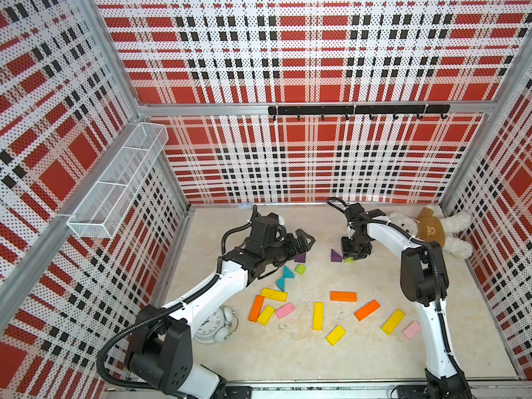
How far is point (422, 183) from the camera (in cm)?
120.1
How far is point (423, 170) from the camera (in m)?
1.15
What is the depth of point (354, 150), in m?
1.08
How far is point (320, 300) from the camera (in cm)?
94.9
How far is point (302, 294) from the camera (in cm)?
95.3
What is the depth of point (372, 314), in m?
0.91
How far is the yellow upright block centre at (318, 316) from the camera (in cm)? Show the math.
Endpoints: (318, 302), (318, 331)
Actual size ≈ 9.4 cm
Size in the image = 331 - 302 = 29 px
Focal length ≈ 270 px
Distance from the camera = focal length * actual size / size in the image = 270 * 9.4 / 29 = 87.5 cm
